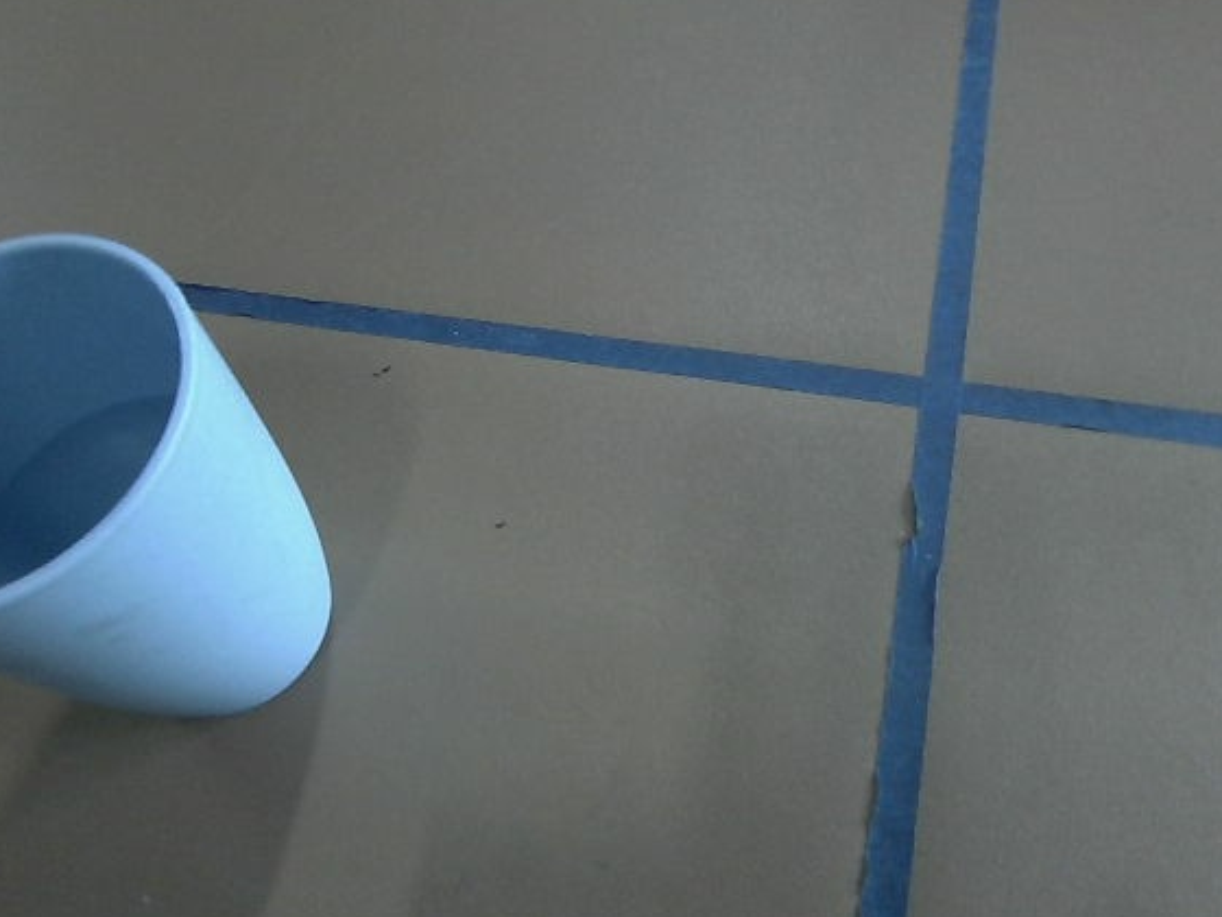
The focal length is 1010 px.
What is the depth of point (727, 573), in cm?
25.8
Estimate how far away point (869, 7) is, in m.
0.35
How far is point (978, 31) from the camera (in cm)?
33.6
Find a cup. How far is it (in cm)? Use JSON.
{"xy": [99, 531], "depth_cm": 16.2}
